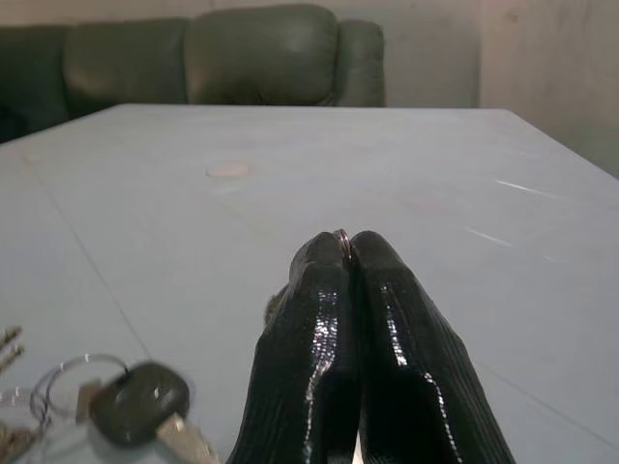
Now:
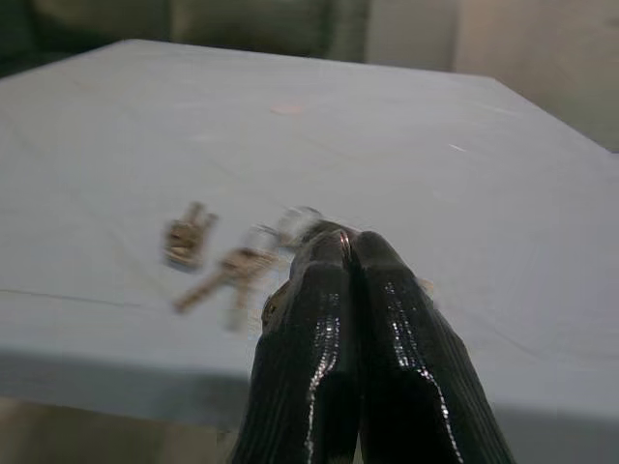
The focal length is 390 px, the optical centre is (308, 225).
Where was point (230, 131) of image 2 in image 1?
[134, 207]
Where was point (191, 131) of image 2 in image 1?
[88, 210]
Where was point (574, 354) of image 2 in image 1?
out of view
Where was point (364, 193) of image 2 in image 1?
[236, 294]
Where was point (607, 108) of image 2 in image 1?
out of view
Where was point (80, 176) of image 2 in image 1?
out of view
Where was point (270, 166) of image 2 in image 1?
[143, 255]
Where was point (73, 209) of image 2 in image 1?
out of view
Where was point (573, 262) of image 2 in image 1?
[506, 429]
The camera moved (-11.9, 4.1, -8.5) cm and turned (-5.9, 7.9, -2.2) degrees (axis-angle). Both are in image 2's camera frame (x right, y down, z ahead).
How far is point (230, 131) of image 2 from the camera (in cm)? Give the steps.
Match in image 1: (134, 207)
Lens distortion: small
With the camera's turn undone = (134, 207) rotated by (5.9, -7.9, 2.2) degrees = (64, 155)
Parallax in x = 64 - 230 = -166 px
Pixels from centre = 64 - 308 = -244 px
Depth = (focal length * move right - pixels from centre * move ahead) / parallax = (390 * (-11.9) - (-244) * (-8.5)) / (-166) = (-4641 - 2074) / (-166) = -6715 / (-166) = 40.5 cm
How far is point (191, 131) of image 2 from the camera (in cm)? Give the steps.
Match in image 1: (88, 210)
Lens distortion: small
With the camera's turn undone = (88, 210) rotated by (5.9, -7.9, 2.2) degrees = (9, 156)
Parallax in x = 9 - 191 = -182 px
Pixels from centre = 9 - 308 = -299 px
Depth = (focal length * move right - pixels from centre * move ahead) / parallax = (390 * (-11.9) - (-299) * (-8.5)) / (-182) = (-4641 - 2541.5) / (-182) = -7182.5 / (-182) = 39.5 cm
